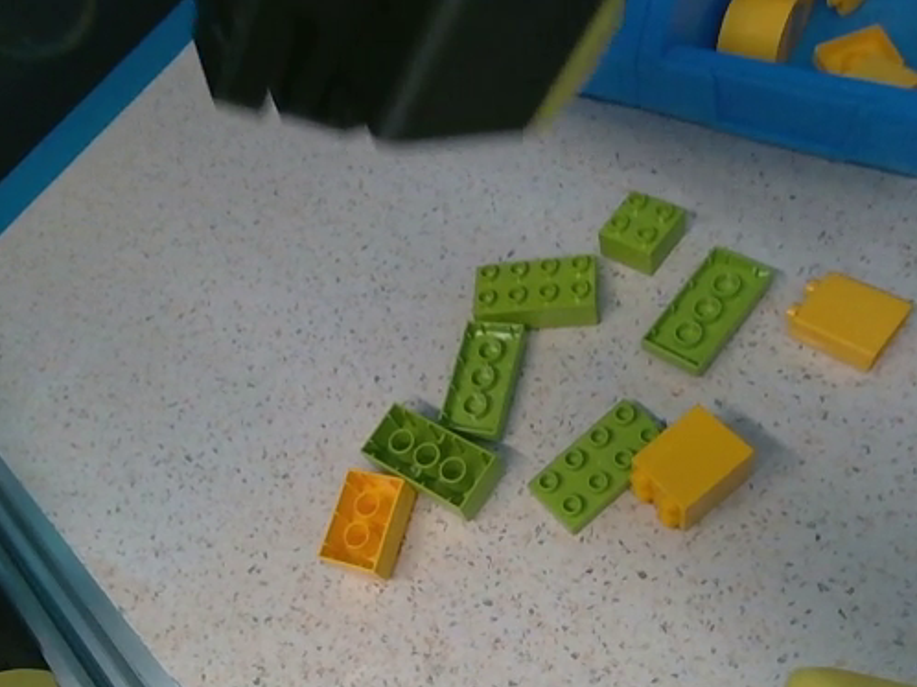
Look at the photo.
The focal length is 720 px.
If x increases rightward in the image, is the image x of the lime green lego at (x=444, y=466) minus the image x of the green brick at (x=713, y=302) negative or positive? Negative
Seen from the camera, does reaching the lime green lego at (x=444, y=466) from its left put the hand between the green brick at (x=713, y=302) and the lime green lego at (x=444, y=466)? No
